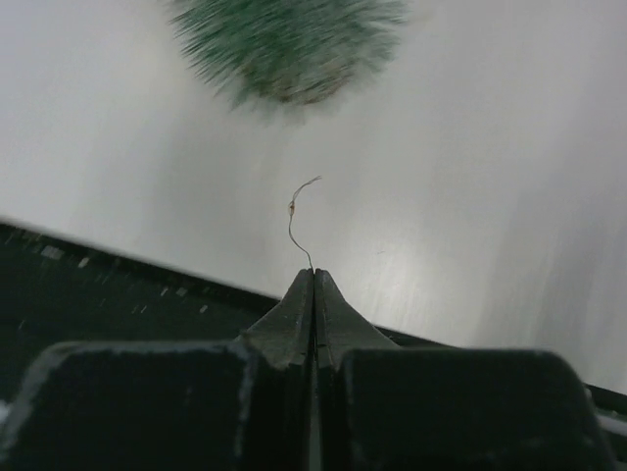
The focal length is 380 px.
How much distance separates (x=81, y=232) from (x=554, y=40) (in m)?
0.394

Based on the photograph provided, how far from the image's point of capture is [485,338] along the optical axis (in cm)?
29.5

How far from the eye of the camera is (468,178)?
0.295 m

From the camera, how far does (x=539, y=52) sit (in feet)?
0.971

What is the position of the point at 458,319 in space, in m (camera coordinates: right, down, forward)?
(0.109, 0.063, 0.295)

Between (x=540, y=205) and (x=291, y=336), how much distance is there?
28.0 centimetres

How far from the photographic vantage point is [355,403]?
0.032 m

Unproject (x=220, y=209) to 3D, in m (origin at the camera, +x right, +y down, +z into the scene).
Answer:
(-0.074, -0.022, 0.291)

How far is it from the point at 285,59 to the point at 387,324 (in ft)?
0.653

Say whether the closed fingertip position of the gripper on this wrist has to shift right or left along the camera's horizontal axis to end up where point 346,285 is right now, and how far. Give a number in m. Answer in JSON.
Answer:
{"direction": "right", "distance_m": 0.023}

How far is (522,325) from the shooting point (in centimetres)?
29.6

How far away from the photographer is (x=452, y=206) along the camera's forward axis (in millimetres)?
294

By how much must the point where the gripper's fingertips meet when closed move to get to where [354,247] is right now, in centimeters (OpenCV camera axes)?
(2.9, -0.9, 14.4)

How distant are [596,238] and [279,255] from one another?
247 millimetres

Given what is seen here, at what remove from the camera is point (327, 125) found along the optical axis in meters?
0.292

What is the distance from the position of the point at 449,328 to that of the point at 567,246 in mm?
113

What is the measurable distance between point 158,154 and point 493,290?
278 mm

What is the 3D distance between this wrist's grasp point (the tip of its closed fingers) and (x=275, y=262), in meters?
0.146

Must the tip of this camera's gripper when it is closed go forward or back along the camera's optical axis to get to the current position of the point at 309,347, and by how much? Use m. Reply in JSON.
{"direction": "back", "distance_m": 0.066}

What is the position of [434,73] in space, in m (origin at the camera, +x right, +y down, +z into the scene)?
(0.090, -0.127, 0.294)

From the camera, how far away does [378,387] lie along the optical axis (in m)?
0.031

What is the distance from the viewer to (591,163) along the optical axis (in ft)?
0.973
